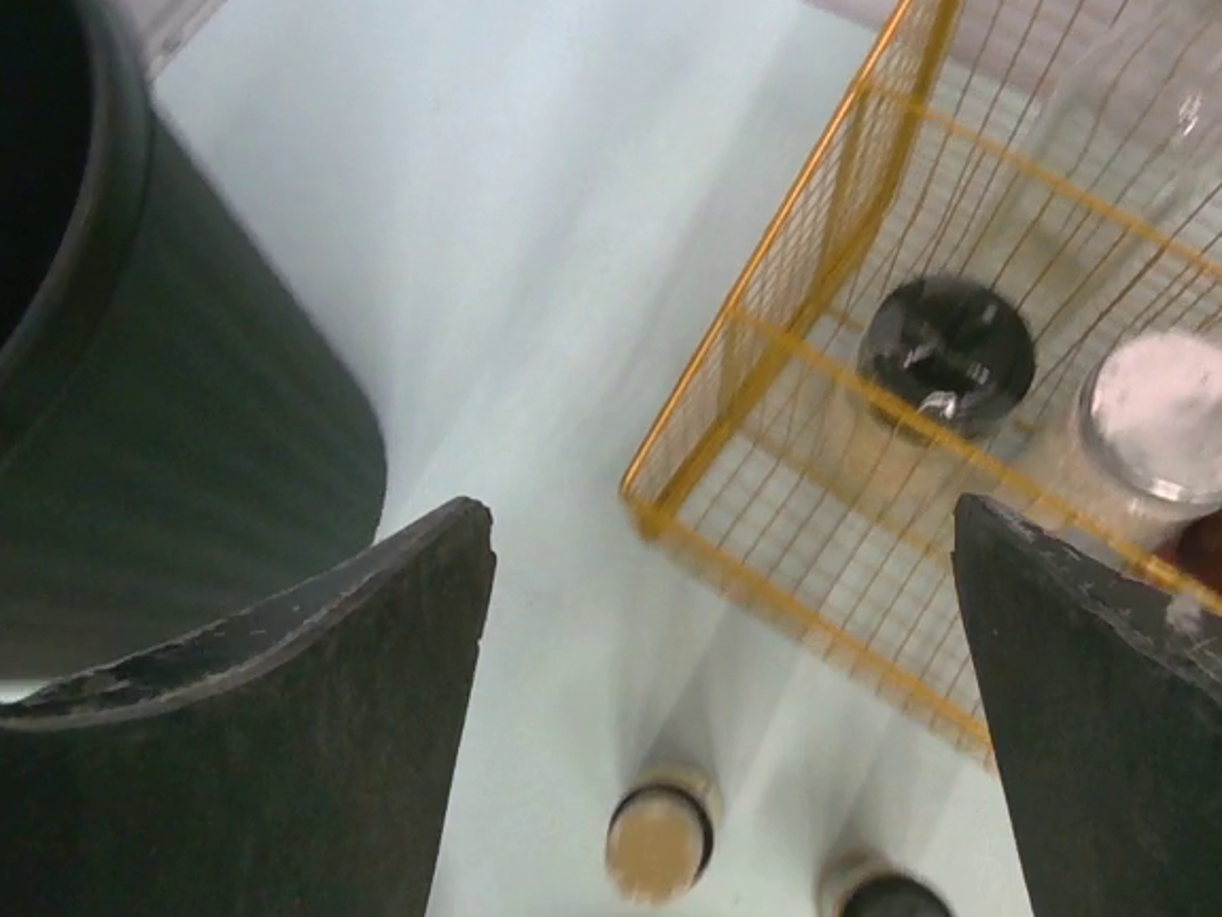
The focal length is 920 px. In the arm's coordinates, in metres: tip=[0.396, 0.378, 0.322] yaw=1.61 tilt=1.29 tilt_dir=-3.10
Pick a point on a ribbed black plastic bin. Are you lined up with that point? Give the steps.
Ribbed black plastic bin: at (100, 455)
Spot straight below the gripper: (734, 700)
Gap right in the picture ≈ -0.163 m
Gap up in the picture ≈ 0.038 m
Picture right, in the arm's axes = (cos(yaw), sin(yaw)) = (cos(1.61), sin(1.61)) = (-0.039, 0.999)
Picture up, in the arm's axes = (-sin(yaw), cos(yaw)) = (-0.999, -0.039)
Move = gap right × picture right + gap up × picture up = -0.163 × (-0.039, 0.999) + 0.038 × (-0.999, -0.039) = (-0.032, -0.164) m
New position = tip + move = (0.396, 0.378) + (-0.032, -0.164) = (0.364, 0.214) m
Length of the move = √((-0.032)² + (-0.164)²) = 0.167 m
Lined up (within 0.02 m)? 0.167 ≥ 0.02, so no
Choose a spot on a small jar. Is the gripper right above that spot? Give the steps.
Small jar: at (1150, 448)
Spot straight below the gripper: (734, 700)
Gap right in the picture ≈ 0.129 m
Gap up in the picture ≈ 0.055 m
Picture right, in the arm's axes = (cos(yaw), sin(yaw)) = (cos(1.61), sin(1.61)) = (-0.039, 0.999)
Picture up, in the arm's axes = (-sin(yaw), cos(yaw)) = (-0.999, -0.039)
Move = gap right × picture right + gap up × picture up = 0.129 × (-0.039, 0.999) + 0.055 × (-0.999, -0.039) = (-0.060, 0.127) m
New position = tip + move = (0.396, 0.378) + (-0.060, 0.127) = (0.336, 0.505) m
Length of the move = √((-0.060)² + 0.127²) = 0.140 m
Lined up (within 0.02 m)? 0.140 ≥ 0.02, so no
